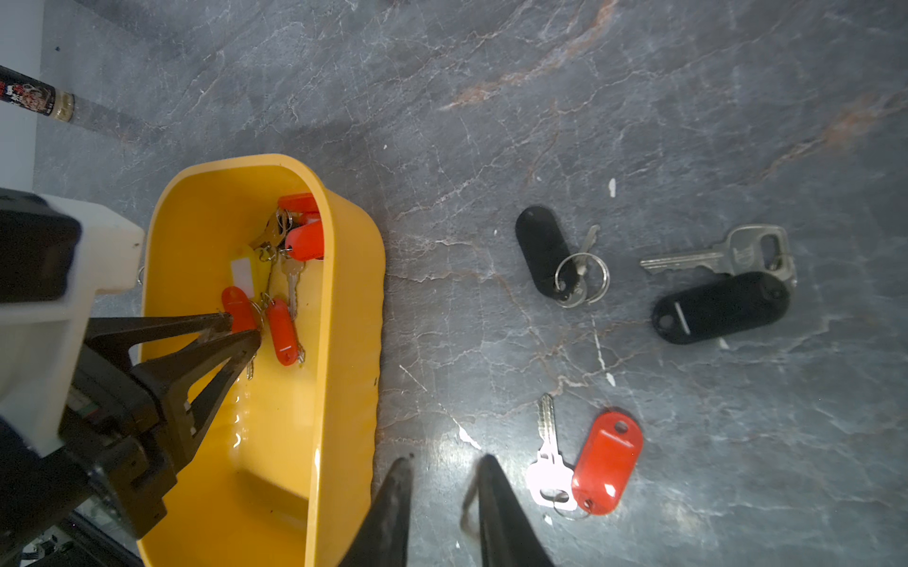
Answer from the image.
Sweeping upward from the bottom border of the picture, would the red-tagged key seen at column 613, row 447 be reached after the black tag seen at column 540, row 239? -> no
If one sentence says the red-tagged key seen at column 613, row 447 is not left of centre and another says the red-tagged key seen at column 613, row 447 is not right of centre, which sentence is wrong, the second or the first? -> the second
